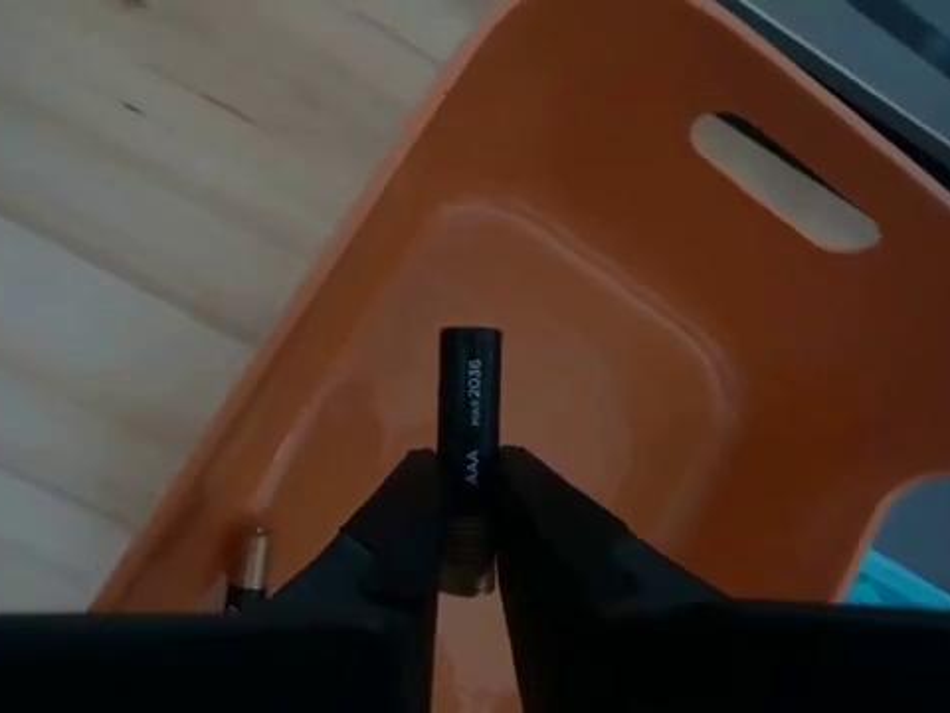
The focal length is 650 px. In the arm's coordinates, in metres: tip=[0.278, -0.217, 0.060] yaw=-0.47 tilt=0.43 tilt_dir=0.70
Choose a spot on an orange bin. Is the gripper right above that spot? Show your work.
Orange bin: at (755, 375)
Going straight down, the gripper lands at: (382, 436)
Gap right in the image: about 0.108 m
Gap up in the image: about 0.017 m
Image right, in the arm's axes = (cos(yaw), sin(yaw)) = (cos(-0.47), sin(-0.47)) = (0.892, -0.453)
Image up, in the arm's axes = (-sin(yaw), cos(yaw)) = (0.453, 0.892)
Move = gap right * image right + gap up * image up = 0.108 * (0.892, -0.453) + 0.017 * (0.453, 0.892) = (0.104, -0.034) m
Goal = tip + move = (0.278, -0.217) + (0.104, -0.034) = (0.382, -0.251) m
Length of the move = sqrt(0.104^2 + (-0.034)^2) = 0.109 m
Lined up (within 0.02 m)? 0.109 >= 0.02, so no
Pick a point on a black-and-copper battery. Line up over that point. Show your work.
Black-and-copper battery: at (470, 377)
Going straight down, the gripper lands at: (382, 436)
Gap right in the image: about 0.001 m
Gap up in the image: about 0.015 m
Image right, in the arm's axes = (cos(yaw), sin(yaw)) = (cos(-0.47), sin(-0.47)) = (0.892, -0.453)
Image up, in the arm's axes = (-sin(yaw), cos(yaw)) = (0.453, 0.892)
Move = gap right * image right + gap up * image up = 0.001 * (0.892, -0.453) + 0.015 * (0.453, 0.892) = (0.008, 0.013) m
Goal = tip + move = (0.278, -0.217) + (0.008, 0.013) = (0.286, -0.204) m
Length of the move = sqrt(0.008^2 + 0.013^2) = 0.015 m
Already lined up (within 0.02 m)? 0.015 < 0.02, so yes
